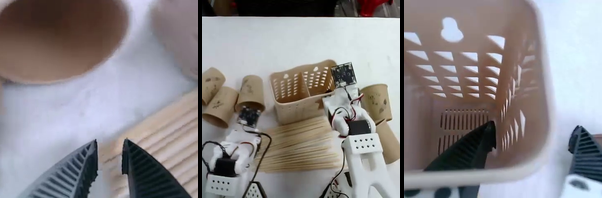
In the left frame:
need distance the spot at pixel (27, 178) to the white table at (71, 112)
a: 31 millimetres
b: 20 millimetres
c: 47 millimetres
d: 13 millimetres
c

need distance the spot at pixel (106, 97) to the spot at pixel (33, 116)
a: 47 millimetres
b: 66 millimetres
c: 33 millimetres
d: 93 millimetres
a

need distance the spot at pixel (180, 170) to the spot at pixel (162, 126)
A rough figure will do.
26 millimetres

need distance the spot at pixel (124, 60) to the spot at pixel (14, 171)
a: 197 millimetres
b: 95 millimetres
b

